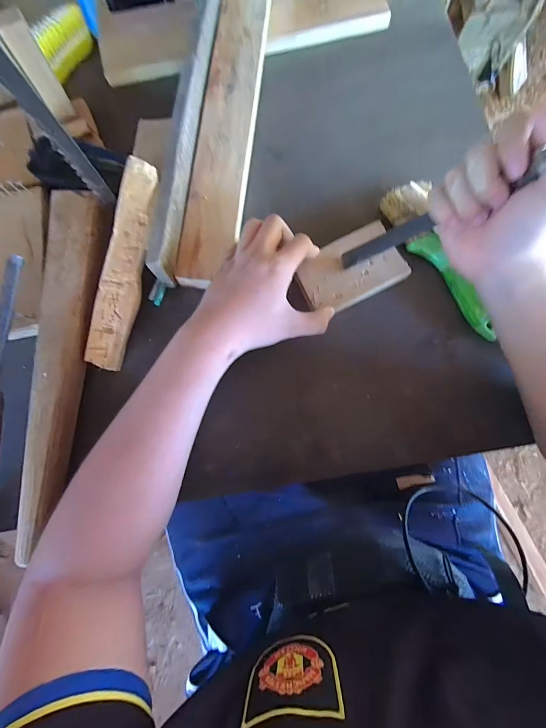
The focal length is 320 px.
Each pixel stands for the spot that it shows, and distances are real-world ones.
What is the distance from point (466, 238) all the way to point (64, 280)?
37.7 cm

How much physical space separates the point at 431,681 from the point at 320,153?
516 mm

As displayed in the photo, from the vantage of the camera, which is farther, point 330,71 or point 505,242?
point 330,71

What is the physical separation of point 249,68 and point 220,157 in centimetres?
12.2

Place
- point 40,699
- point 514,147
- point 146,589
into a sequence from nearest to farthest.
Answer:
point 40,699 < point 514,147 < point 146,589

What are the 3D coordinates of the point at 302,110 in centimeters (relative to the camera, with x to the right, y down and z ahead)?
(3.8, -32.5, 40.3)

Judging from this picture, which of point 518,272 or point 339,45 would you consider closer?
point 518,272

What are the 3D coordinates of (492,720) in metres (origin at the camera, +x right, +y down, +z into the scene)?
(0.119, 0.194, 0.174)

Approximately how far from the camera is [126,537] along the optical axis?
25.7 centimetres

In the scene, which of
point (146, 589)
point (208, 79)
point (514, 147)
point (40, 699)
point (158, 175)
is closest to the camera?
point (40, 699)

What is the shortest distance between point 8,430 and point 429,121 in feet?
1.931

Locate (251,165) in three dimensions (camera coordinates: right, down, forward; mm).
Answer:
(-26, -245, 388)

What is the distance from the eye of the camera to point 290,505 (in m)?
0.452

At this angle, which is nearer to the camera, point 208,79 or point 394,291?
point 394,291

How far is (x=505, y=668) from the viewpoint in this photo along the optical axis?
199 millimetres

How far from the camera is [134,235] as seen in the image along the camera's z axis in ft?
1.059

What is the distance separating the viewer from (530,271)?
0.247 meters

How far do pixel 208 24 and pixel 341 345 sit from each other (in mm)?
400

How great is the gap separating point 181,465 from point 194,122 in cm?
36.6

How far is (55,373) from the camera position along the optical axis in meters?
0.312

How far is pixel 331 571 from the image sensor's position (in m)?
0.365

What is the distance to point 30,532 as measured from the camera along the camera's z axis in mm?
287

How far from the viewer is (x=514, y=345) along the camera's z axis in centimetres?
28.7
